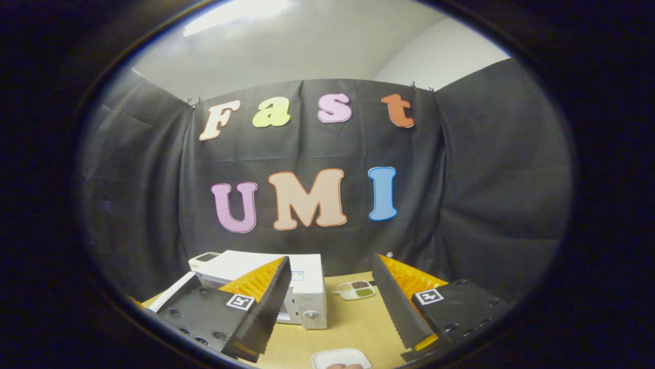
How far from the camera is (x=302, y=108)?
86.3 cm

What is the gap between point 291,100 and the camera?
85.6 cm

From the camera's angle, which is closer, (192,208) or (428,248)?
(192,208)

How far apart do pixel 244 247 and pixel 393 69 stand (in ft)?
8.497

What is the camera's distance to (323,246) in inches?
32.74

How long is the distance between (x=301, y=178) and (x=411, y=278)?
77.9 centimetres

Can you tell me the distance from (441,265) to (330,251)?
78.9 cm

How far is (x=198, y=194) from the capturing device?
77.3 cm

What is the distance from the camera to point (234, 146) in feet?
2.659

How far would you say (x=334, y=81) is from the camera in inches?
35.08

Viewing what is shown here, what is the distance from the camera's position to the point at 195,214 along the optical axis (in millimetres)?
765

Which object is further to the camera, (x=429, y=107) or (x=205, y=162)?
(x=429, y=107)

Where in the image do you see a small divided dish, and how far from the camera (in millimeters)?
(356, 290), 635 millimeters

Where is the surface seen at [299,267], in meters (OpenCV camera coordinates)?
(-0.101, 0.335, 0.514)

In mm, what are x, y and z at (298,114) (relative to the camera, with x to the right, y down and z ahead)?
(-163, -450, 852)

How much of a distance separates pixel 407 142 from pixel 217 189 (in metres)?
1.152

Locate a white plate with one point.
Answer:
(341, 356)

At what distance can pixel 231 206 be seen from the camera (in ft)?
2.625

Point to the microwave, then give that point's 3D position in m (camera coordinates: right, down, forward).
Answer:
(306,287), at (-0.057, 0.322, 0.371)
